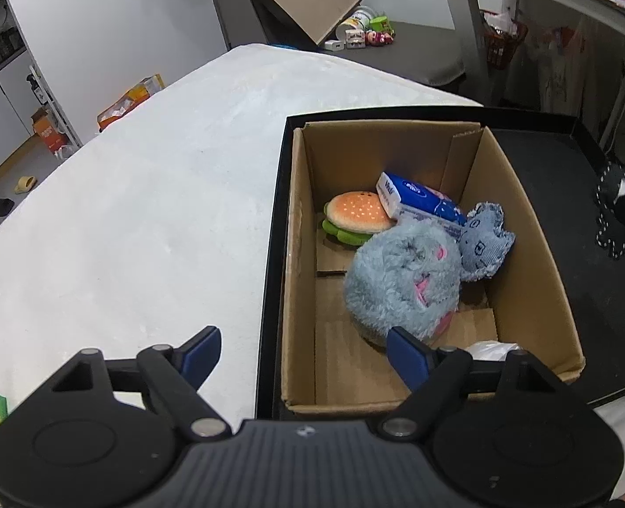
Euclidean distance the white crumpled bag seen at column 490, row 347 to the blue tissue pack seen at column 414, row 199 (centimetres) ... 11.8
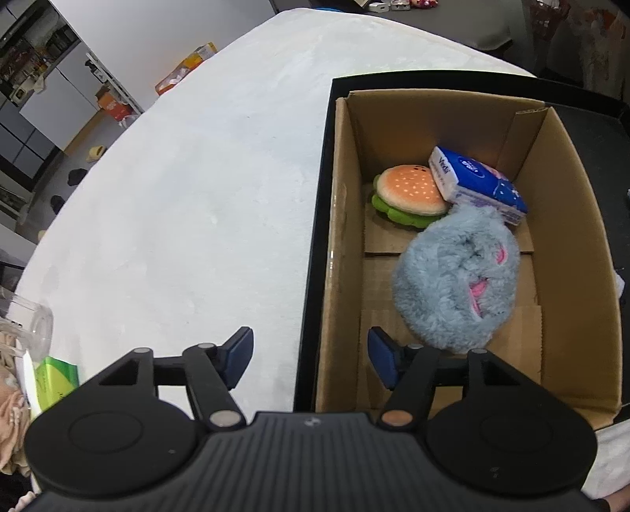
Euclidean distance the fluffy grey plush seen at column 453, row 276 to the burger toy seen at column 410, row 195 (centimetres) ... 7.5
